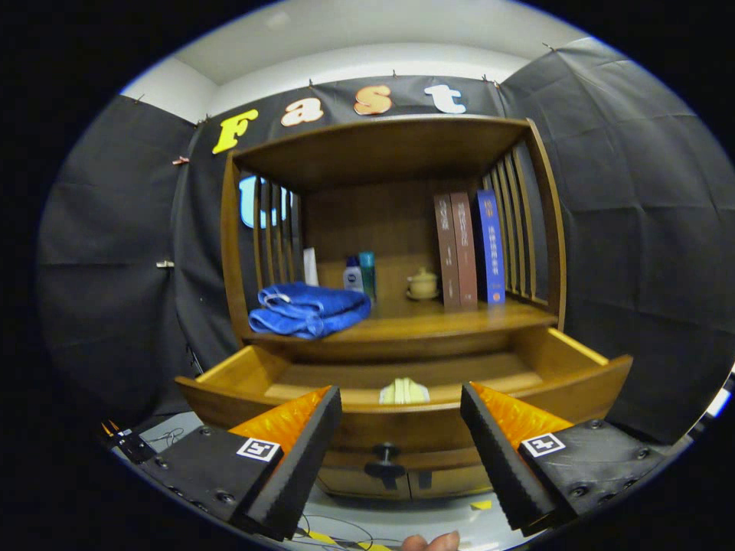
Which is the more faraway one, the countertop seen at (434,319) or the wooden cabinet seen at (395,229)?
[A] the countertop [B] the wooden cabinet
B

For this photo, is the folded blue towel seen at (308,309) or the teal bottle seen at (367,273) closer to the camera?
[A] the teal bottle [B] the folded blue towel
B

Give me the depth of the small cream lidded pot seen at (423,283).
[A] 0.58 m [B] 1.07 m
A

Checking: how far is the drawer seen at (403,417) from my camera right now?
[A] 0.17 m [B] 0.11 m
A

Identify whichever of the spot at pixel (488,365) and the blue book seen at (491,246) lies farther from the camera.
[A] the blue book seen at (491,246) [B] the spot at pixel (488,365)
A

distance camera the spot at pixel (249,138)
[A] 1.11 m [B] 0.62 m
A

